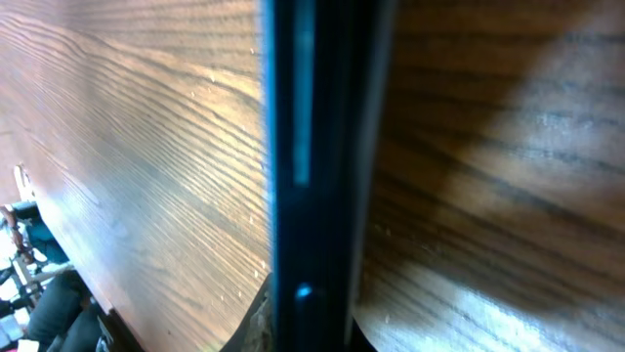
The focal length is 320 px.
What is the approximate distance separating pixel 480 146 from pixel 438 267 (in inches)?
1.50

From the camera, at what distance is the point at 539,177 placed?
0.07 m

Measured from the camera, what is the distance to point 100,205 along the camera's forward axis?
33.4cm

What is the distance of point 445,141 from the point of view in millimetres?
81

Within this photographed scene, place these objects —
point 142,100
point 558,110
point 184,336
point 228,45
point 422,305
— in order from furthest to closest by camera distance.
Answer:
point 184,336, point 142,100, point 228,45, point 422,305, point 558,110

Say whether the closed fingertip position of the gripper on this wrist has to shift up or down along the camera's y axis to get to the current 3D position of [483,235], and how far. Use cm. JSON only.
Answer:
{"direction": "up", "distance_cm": 1.9}

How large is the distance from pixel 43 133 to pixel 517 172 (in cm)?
54.2

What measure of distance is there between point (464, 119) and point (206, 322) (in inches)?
8.76

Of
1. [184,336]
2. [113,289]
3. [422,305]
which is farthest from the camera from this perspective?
[113,289]

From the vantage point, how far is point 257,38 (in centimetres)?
11.3

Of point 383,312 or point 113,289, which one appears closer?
point 383,312

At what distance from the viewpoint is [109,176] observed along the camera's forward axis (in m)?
0.28

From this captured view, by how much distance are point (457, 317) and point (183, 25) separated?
155 millimetres

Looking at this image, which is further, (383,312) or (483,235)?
(383,312)

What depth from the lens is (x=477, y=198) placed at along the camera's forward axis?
0.263 ft

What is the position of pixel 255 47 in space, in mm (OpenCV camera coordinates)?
(-20, -46, 115)

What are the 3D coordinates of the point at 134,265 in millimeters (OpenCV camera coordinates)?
(-174, 90, 311)

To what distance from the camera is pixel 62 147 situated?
0.37 metres

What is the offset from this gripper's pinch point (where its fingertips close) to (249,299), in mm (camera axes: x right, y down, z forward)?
(-33, 34, 80)

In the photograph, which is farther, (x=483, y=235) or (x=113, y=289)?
(x=113, y=289)

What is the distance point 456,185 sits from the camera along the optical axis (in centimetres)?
8.2

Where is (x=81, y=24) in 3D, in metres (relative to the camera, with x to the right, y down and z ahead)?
(-0.159, -0.105, 0.219)

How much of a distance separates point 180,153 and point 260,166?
68 mm

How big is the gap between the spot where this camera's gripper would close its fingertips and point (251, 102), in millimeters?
74

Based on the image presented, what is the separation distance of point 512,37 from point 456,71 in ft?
0.04

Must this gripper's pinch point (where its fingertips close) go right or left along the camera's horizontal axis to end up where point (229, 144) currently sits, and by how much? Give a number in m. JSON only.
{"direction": "left", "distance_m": 0.036}

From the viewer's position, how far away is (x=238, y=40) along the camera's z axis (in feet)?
0.39
